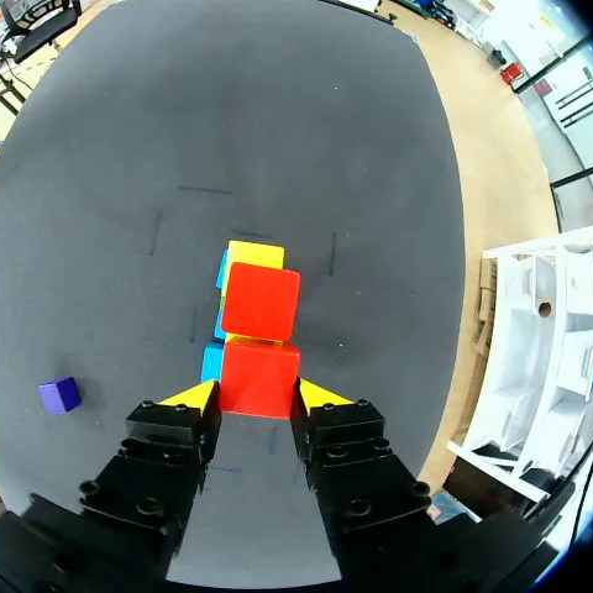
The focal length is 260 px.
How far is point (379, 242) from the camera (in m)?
0.240
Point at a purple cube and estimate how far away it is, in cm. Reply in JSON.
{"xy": [61, 394], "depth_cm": 17.3}
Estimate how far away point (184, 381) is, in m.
0.215
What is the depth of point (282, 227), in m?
0.231
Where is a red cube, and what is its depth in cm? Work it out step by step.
Position in the image: (261, 305)
Edge pixels: (255, 338), (266, 267)
Span in the image = √((266 - 255)² + (338 - 267)²) = 72 px
True span ≈ 2.9 cm
Depth = focal length × true span / span in the image = 260 × 2.9 / 72 = 10.5 cm
